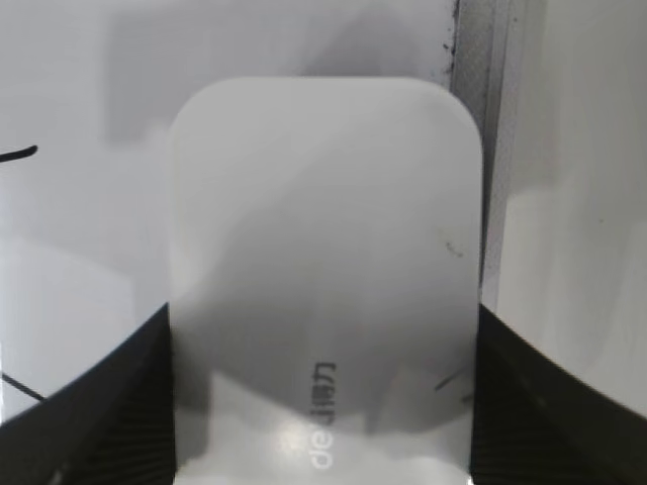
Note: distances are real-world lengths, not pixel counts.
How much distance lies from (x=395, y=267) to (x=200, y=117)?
48mm

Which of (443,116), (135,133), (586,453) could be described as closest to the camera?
(586,453)

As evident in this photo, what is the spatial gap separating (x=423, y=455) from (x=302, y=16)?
112 mm

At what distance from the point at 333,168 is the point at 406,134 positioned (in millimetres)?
16

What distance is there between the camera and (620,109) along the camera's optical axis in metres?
0.147

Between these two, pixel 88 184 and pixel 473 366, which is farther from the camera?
pixel 88 184

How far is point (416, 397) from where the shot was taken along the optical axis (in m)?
0.098

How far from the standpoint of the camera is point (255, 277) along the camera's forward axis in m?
0.097

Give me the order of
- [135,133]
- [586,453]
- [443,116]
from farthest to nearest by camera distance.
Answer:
[135,133]
[443,116]
[586,453]

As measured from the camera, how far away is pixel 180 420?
0.101 metres

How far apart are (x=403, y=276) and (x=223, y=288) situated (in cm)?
3.5

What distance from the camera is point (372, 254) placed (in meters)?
0.097

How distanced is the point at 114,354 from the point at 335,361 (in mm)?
41

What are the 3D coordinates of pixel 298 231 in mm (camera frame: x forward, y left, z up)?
(97, 5, -2)

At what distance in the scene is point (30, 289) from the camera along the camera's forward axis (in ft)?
0.486

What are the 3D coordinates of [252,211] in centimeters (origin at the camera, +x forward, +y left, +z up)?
(9.7, 1.4, 0.2)

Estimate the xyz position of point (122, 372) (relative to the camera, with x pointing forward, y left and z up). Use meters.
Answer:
(0.085, 0.034, -0.025)

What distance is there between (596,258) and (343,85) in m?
0.107

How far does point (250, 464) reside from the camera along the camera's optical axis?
0.100 metres

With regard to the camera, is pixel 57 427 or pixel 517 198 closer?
pixel 57 427

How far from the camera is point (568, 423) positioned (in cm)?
7.0

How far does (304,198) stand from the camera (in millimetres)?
96

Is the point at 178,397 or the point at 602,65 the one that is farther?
the point at 602,65
